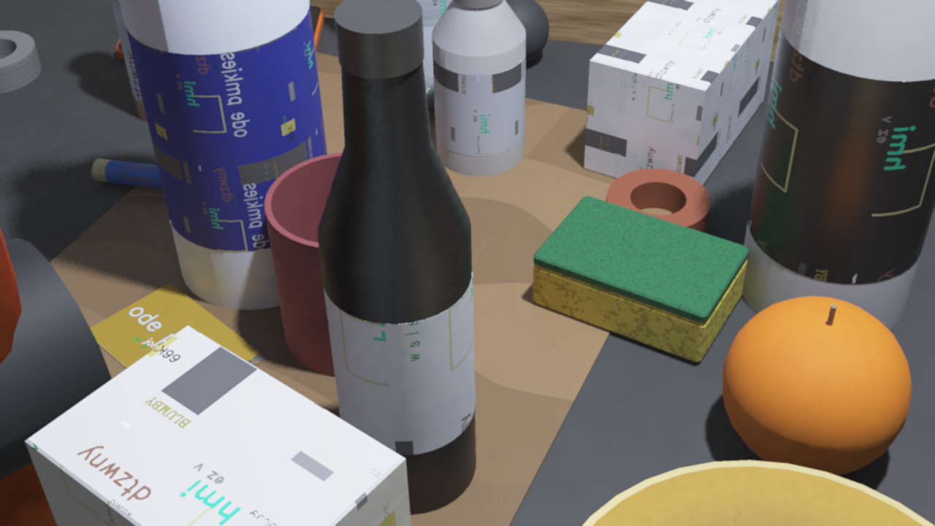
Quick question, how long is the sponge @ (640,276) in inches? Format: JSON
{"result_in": 4.0}
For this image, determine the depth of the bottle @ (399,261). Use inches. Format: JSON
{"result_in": 17.0}
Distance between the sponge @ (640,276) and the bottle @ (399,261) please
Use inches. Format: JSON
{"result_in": 7.8}
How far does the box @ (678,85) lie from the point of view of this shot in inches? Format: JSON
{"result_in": 25.8}
